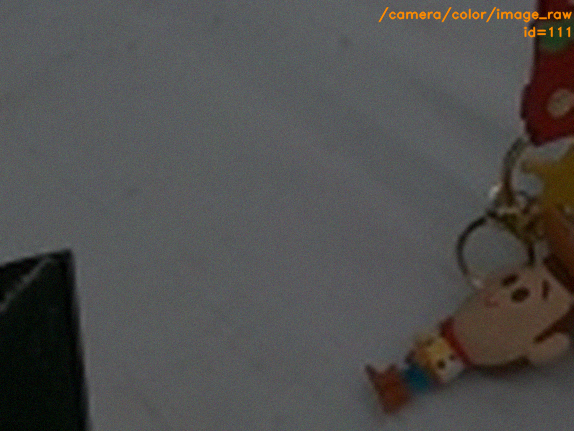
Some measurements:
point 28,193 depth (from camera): 34.8 cm
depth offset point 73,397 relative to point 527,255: -16.2 cm
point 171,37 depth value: 39.7 cm
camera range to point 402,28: 37.1 cm
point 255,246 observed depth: 30.8 cm
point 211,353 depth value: 28.2 cm
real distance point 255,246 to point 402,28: 11.6 cm
